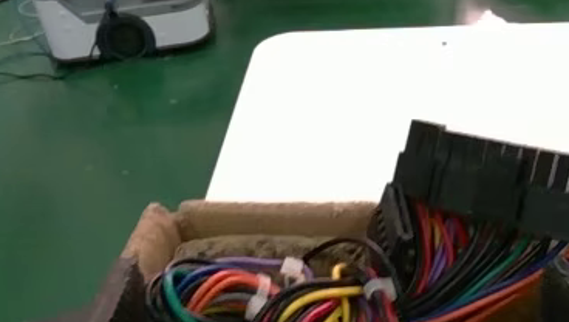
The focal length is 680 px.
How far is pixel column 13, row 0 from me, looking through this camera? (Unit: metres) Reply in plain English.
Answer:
Looking through the camera, pixel column 13, row 0 is about 3.167 m away.
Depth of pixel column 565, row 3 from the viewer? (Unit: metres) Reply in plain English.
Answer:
The estimated depth of pixel column 565, row 3 from the camera is 2.570 m.
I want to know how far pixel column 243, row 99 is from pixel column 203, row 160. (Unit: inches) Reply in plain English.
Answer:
Pixel column 243, row 99 and pixel column 203, row 160 sit about 49.4 in from each other.
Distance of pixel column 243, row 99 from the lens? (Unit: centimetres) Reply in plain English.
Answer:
Pixel column 243, row 99 lies at roughly 78.6 cm from the camera.
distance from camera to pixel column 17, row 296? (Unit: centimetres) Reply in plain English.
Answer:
Pixel column 17, row 296 has a depth from the camera of 164.4 cm.
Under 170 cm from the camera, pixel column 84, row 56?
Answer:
no
